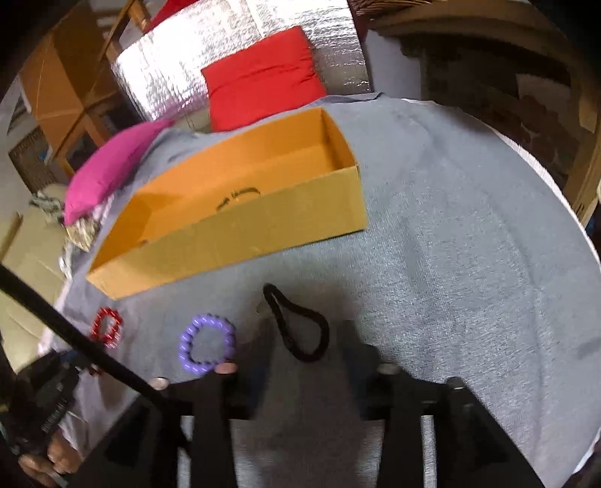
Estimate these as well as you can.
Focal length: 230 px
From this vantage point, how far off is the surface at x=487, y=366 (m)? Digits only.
0.10
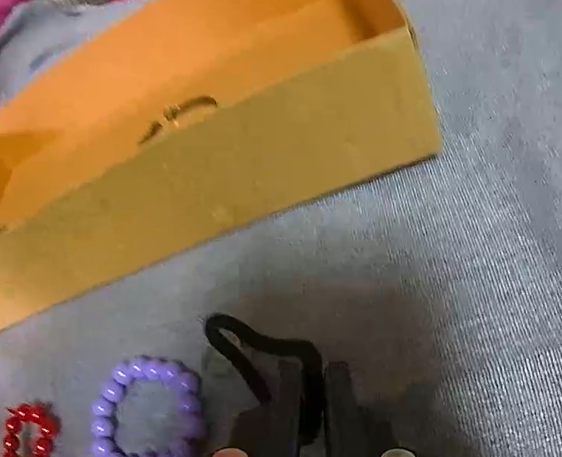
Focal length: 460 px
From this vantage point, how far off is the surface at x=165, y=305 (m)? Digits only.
0.20
